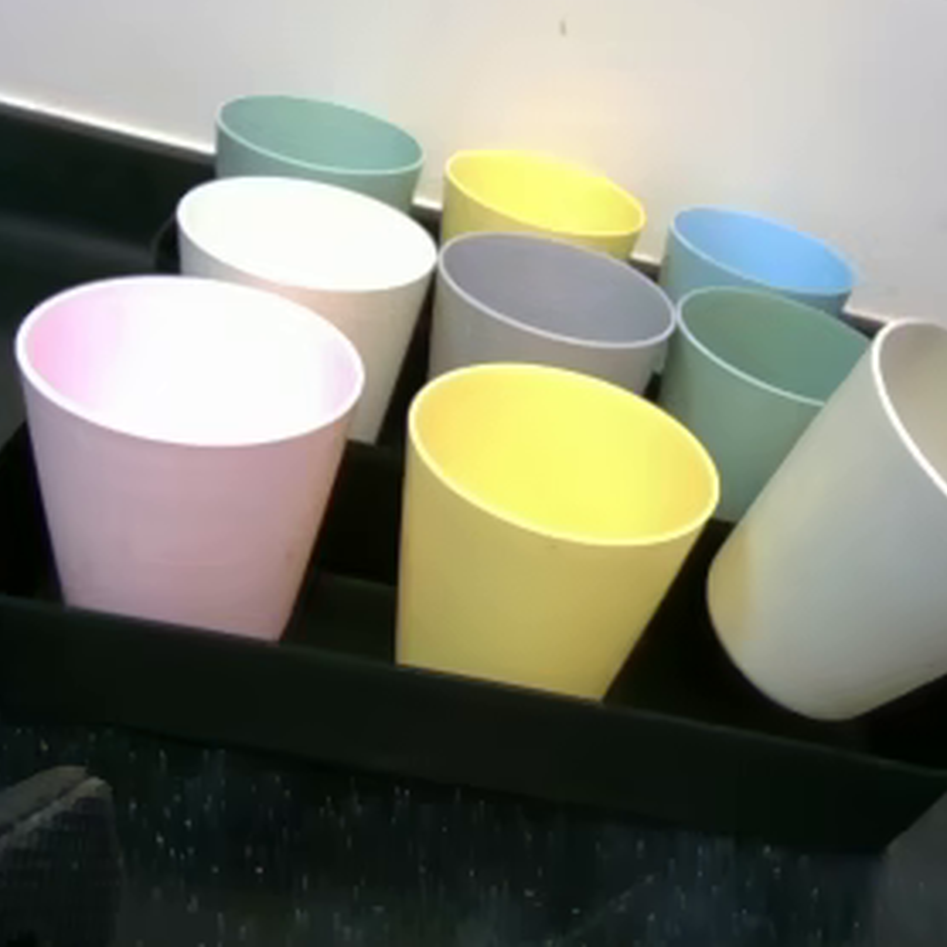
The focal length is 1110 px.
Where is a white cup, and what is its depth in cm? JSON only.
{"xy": [883, 570], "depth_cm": 26.9}
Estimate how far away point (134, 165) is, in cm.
53.4
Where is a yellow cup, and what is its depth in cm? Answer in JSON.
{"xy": [563, 482], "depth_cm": 32.8}
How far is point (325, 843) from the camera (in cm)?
28.6
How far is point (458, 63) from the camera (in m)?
0.544
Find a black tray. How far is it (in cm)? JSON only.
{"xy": [686, 754], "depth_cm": 29.8}
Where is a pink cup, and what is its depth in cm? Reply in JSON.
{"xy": [192, 383], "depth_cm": 30.4}
